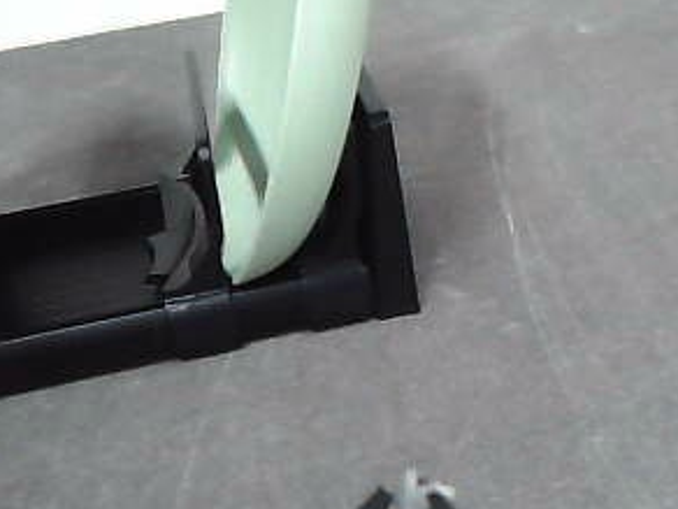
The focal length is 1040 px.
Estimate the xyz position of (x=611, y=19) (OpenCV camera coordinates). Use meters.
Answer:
(0.162, -0.140, 0.621)

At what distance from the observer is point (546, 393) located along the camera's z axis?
33.3cm

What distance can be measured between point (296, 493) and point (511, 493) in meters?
0.065

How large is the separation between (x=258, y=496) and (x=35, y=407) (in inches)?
3.98

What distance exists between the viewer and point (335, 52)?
0.303 m

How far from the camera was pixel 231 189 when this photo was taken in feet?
1.361

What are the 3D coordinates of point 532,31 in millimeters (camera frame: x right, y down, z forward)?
(116, -133, 624)

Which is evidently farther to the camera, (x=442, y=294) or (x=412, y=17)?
(x=412, y=17)

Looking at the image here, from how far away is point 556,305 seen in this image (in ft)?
1.229

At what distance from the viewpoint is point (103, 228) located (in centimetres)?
46.4

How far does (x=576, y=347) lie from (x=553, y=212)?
0.097 metres

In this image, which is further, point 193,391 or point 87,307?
point 87,307

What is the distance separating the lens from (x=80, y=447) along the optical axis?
0.347m

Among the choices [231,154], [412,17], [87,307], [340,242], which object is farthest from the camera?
[412,17]

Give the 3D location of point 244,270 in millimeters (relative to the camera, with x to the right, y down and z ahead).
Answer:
(-32, 6, 362)

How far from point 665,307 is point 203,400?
0.541ft

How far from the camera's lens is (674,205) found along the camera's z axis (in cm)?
42.2

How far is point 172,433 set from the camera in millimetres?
346

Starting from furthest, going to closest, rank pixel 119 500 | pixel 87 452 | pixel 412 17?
pixel 412 17
pixel 87 452
pixel 119 500

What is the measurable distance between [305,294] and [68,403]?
9.0 cm

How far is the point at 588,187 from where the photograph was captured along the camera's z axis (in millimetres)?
448

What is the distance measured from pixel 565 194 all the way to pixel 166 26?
0.377 m

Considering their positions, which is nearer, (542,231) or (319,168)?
(319,168)
